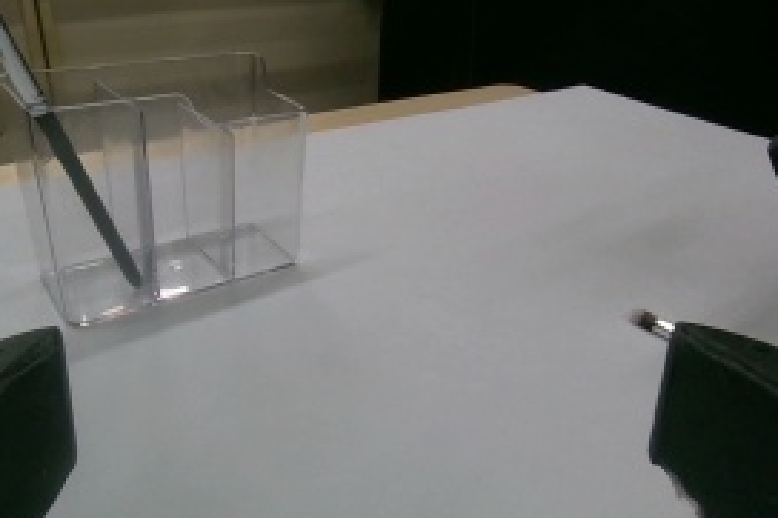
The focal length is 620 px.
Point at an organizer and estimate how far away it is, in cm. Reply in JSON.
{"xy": [184, 133], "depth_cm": 26.5}
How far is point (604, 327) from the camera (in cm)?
30.7
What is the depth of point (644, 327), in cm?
30.8
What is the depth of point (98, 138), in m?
0.246
